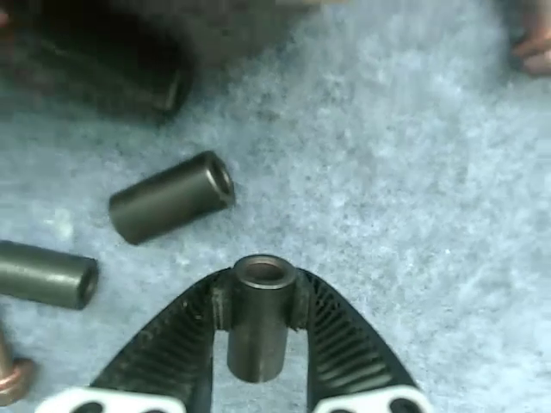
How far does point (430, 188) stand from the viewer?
12.4 centimetres

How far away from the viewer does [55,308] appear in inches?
5.68

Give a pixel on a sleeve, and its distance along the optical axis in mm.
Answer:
(258,336), 113 mm

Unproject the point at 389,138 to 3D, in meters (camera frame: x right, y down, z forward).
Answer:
(0.031, -0.020, 0.117)

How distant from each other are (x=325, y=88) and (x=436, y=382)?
0.124 meters

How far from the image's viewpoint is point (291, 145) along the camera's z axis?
118mm

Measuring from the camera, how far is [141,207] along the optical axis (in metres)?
0.113

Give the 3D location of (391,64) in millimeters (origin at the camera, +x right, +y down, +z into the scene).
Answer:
(30, -39, 108)

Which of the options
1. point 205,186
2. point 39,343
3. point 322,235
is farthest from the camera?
point 39,343

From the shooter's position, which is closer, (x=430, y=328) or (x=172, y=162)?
(x=172, y=162)

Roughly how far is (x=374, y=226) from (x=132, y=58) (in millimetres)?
87

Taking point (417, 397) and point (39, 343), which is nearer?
point (417, 397)

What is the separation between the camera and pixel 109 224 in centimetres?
13.0

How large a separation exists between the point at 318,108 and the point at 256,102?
0.060 feet

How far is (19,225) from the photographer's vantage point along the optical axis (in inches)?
5.12

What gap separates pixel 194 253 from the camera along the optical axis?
0.134 m

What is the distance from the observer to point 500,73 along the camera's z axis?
4.27 inches

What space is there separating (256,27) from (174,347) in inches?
3.29
